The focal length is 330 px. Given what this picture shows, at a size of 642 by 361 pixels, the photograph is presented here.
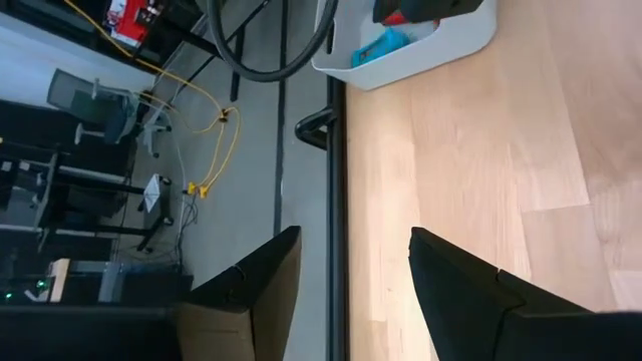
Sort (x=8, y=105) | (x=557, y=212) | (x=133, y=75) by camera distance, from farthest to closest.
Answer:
(x=133, y=75)
(x=8, y=105)
(x=557, y=212)

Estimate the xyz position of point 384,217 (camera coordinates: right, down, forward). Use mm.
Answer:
(69, 38, 372)

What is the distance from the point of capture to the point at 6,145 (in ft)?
8.80

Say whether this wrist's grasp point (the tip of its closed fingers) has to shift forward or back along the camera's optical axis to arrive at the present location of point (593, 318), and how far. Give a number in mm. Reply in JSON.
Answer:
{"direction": "back", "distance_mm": 68}

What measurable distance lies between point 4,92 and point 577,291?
15.293 feet

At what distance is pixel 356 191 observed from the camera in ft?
1.35

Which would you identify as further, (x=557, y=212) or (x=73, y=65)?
(x=73, y=65)

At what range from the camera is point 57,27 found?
143.49 inches

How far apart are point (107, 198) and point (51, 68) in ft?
5.14

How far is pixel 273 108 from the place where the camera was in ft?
7.41

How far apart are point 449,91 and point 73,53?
4.78 m

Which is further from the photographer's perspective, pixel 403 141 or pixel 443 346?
pixel 403 141

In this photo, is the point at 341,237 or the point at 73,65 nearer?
the point at 341,237

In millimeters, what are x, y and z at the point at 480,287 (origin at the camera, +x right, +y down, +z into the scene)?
(32, 21, 66)

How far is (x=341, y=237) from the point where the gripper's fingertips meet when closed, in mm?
294

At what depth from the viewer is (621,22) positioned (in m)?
0.25

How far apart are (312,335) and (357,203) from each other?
1343 mm

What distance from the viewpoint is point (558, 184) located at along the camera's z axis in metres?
0.26

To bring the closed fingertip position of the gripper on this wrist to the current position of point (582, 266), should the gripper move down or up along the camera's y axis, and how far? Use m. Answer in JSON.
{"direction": "down", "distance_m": 0.042}

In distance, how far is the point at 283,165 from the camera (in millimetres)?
2021

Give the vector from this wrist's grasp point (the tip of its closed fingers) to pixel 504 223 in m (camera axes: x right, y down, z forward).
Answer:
(0.146, 0.015, 0.171)

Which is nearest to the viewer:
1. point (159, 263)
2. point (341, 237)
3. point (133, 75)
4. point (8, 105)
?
point (341, 237)

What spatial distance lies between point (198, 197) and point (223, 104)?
0.85 meters

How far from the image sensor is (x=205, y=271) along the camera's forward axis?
8.061ft

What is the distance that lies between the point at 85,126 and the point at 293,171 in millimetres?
3208

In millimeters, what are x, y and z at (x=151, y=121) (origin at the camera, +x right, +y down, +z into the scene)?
(-2175, -785, 4079)

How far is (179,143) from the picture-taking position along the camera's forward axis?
3495 mm
